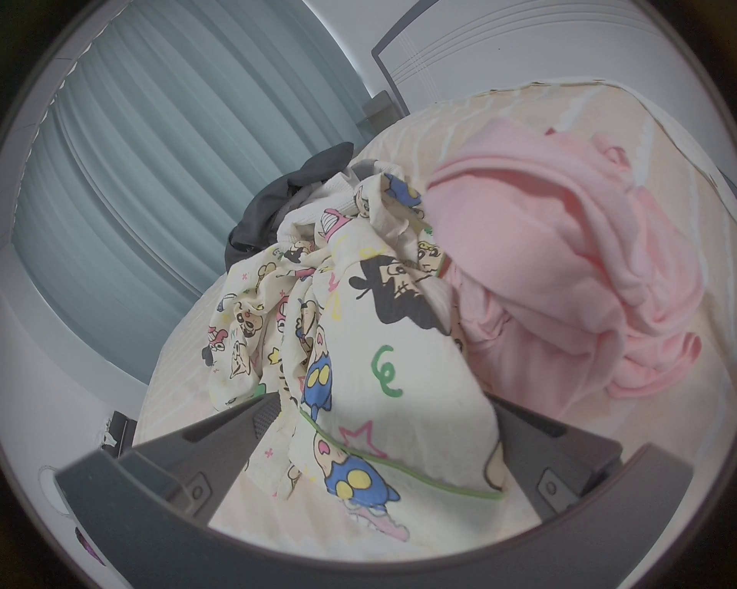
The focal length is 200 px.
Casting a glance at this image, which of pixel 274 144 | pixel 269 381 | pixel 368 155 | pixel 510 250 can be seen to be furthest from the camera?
pixel 274 144

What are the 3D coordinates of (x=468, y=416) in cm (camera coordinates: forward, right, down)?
(6.1, 3.7, 4.5)

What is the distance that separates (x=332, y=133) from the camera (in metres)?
0.998

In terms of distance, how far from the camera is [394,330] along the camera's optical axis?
0.086 metres

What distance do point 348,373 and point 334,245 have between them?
3.07 inches

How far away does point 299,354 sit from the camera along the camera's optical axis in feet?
0.466

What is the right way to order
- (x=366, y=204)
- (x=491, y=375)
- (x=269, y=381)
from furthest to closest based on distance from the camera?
(x=269, y=381) > (x=366, y=204) > (x=491, y=375)

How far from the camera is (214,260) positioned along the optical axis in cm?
110.3

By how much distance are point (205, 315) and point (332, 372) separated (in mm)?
768

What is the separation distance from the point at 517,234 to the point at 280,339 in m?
0.223

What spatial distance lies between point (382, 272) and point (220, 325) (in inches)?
9.18

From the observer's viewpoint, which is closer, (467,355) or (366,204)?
(467,355)

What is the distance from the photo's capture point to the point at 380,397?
3.19 inches

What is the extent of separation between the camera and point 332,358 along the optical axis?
0.103m

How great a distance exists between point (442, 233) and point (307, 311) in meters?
0.124

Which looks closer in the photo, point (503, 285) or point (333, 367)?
point (503, 285)

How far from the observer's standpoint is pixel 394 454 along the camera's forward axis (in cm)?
7.1

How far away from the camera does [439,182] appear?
9.1cm

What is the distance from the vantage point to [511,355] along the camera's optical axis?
3.33 inches

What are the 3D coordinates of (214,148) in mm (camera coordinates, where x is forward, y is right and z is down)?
(764, -853, -805)

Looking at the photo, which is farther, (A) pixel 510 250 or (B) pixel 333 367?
(B) pixel 333 367

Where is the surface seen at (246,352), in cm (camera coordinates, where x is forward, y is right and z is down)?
(18.5, -12.9, 6.1)

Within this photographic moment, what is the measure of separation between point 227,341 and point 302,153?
3.850 feet
